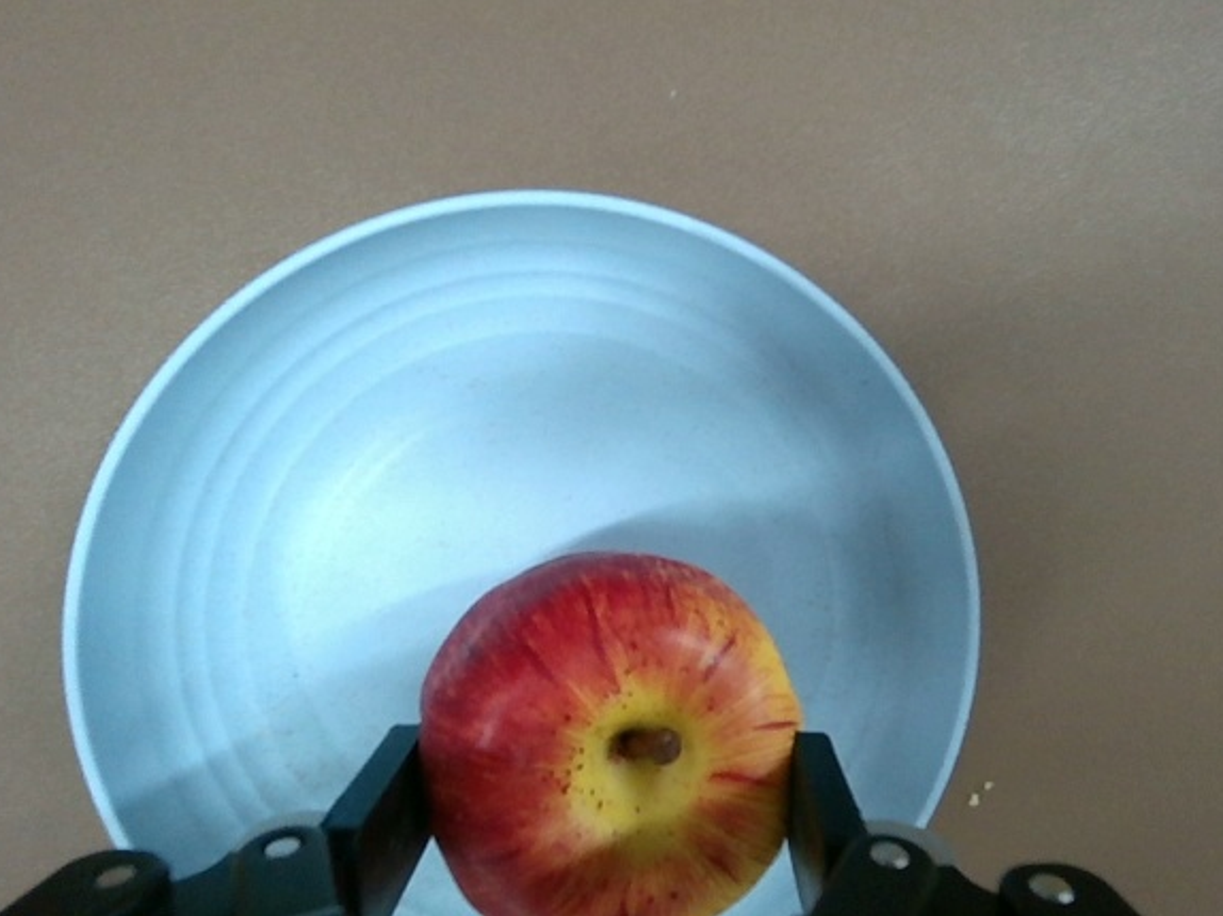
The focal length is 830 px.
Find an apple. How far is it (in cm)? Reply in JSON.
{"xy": [614, 710], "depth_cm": 13.5}
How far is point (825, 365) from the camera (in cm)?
18.8
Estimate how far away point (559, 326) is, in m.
0.190
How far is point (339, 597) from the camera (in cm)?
19.5
